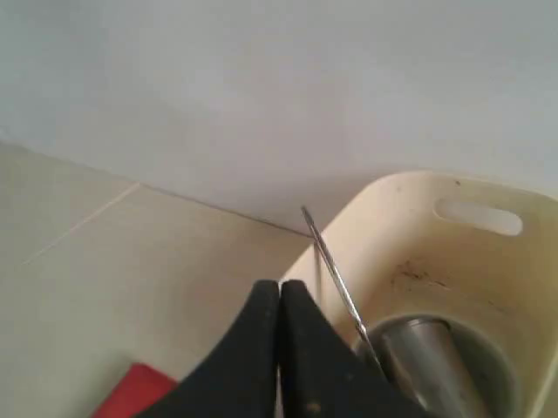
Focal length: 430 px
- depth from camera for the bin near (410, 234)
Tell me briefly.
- From the viewpoint of this photo, the bin near (410, 234) is 17.9in away.
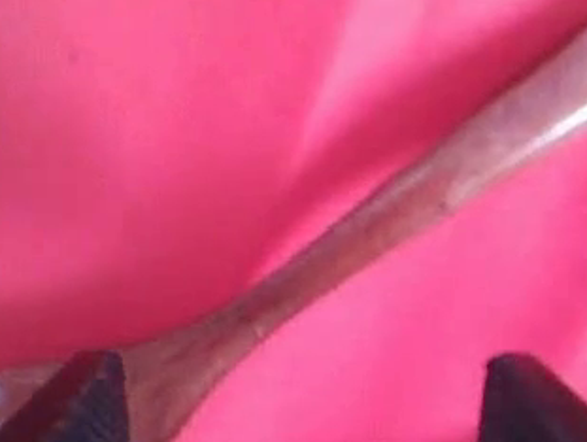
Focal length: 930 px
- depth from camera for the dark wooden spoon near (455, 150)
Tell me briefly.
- From the viewpoint of this photo, the dark wooden spoon near (455, 150) is 6.0in away.
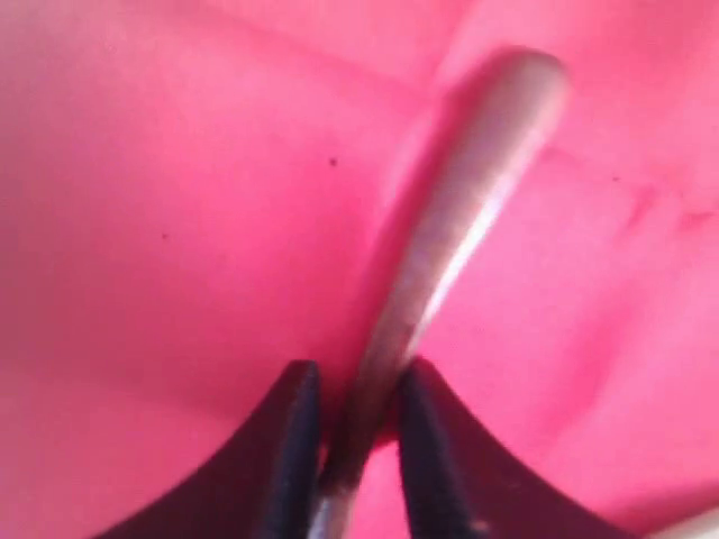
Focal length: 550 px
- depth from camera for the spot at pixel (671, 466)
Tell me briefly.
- From the viewpoint of this photo, the spot at pixel (671, 466) is 4.6in away.
